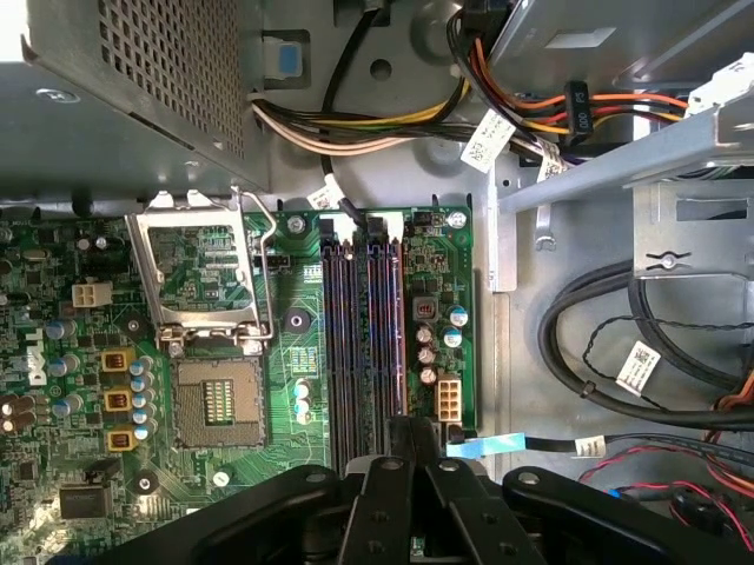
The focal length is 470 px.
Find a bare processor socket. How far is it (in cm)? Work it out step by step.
Location: (218, 399)
Edge pixels: (176, 404), (263, 402)
Span in pixels = sqrt((263 - 176)^2 + (404 - 402)^2) = 87 px
True span: about 4.0 cm
Distance = focal length * true span / span in pixels = 470 * 4.0 / 87 = 21.6 cm
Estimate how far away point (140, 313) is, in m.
0.213
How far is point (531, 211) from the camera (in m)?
0.225
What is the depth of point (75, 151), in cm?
12.0
